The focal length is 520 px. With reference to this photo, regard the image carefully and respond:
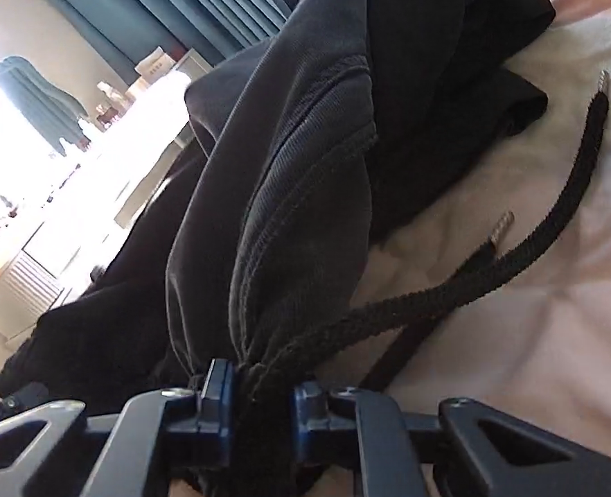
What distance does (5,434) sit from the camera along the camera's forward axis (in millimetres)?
72

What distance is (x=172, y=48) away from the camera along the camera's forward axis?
1.994m

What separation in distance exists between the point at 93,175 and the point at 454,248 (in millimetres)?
1326

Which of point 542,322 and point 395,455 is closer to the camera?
point 395,455

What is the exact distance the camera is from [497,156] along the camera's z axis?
333 mm

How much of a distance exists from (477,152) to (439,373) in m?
0.169

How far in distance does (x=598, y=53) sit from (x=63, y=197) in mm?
1328

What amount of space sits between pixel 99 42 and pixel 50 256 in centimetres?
125.7

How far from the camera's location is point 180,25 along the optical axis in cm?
191.8

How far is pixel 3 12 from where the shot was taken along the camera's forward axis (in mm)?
1752

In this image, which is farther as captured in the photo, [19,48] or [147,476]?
[19,48]

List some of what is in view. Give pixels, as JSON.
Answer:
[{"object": "black hooded sweatshirt", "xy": [317, 152]}]

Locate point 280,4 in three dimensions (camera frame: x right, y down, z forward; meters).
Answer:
(-0.076, -0.886, 1.741)

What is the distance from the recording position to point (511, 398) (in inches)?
7.85

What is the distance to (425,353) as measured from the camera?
0.249 meters

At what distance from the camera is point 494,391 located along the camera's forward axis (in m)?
0.208

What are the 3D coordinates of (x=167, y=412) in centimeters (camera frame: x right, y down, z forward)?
(-2.4, 3.0, 8.8)

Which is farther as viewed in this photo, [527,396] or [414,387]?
[414,387]
